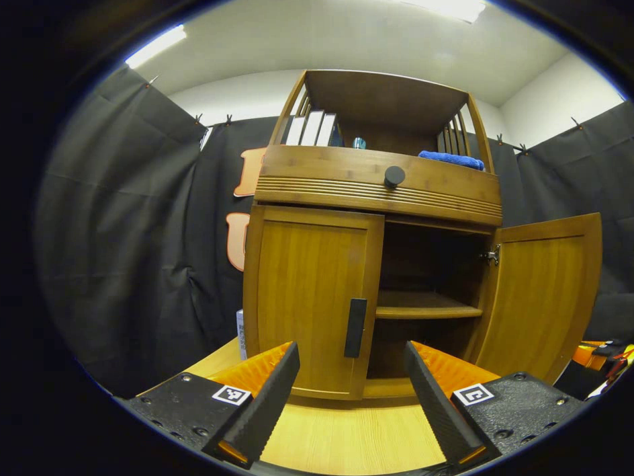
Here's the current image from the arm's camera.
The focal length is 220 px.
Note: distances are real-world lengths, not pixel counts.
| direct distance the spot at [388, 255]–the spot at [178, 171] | 1.16 metres. |
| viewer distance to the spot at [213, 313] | 1.08 metres. |
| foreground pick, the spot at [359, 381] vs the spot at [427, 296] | The spot at [359, 381]. |
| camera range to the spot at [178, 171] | 0.96 metres. |
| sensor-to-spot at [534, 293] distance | 0.22 metres. |
